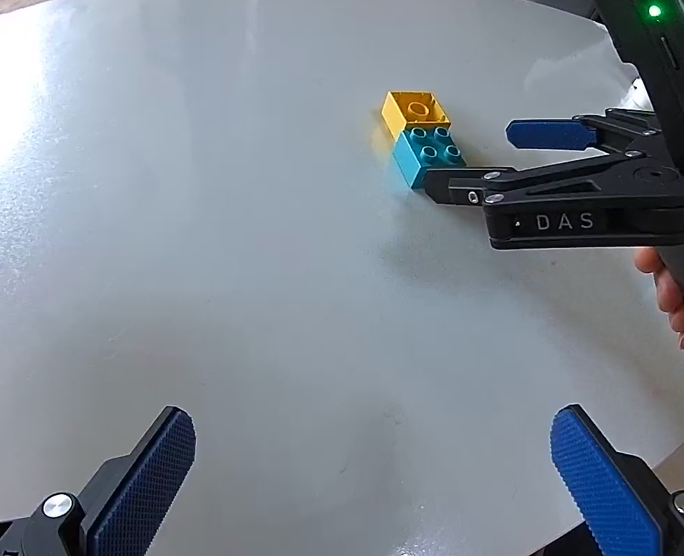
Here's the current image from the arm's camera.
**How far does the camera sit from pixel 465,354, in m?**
about 0.201 m

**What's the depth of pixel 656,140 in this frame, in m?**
about 0.142 m

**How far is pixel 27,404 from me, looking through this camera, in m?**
about 0.150 m

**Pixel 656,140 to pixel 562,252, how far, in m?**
about 0.114 m

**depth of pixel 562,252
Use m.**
about 0.247 m

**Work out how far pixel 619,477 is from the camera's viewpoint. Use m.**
about 0.070 m

